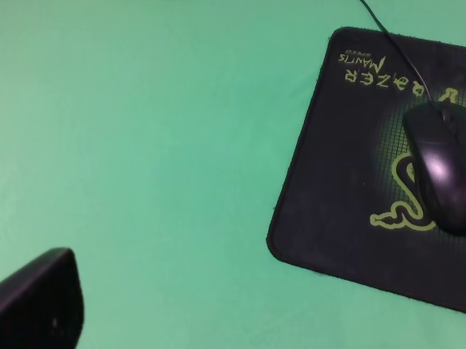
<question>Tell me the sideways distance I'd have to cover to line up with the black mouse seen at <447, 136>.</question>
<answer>Best guess: 13.7 cm to the right.</answer>
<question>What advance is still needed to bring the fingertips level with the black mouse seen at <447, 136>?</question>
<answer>24.7 cm or so.</answer>
